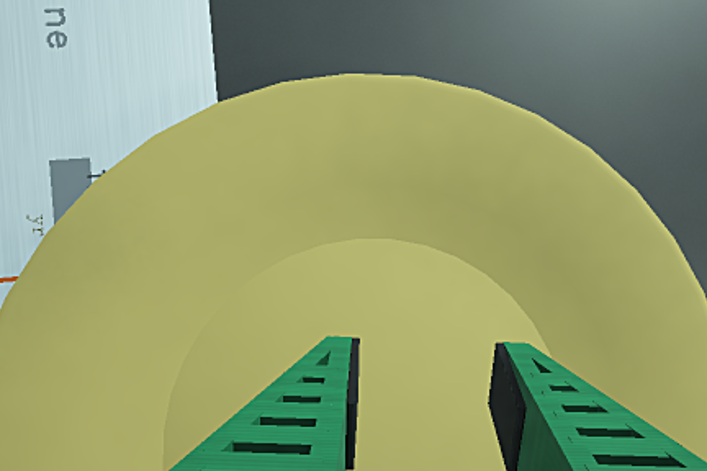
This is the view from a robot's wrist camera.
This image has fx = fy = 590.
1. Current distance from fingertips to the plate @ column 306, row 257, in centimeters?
Approx. 11.5 centimeters
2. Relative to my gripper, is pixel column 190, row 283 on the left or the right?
Left
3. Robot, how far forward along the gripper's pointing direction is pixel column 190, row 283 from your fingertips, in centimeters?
Approx. 9.4 centimeters
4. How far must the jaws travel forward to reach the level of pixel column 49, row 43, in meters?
Approx. 0.129 meters
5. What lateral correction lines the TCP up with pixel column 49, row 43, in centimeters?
Left by 12.5 centimeters
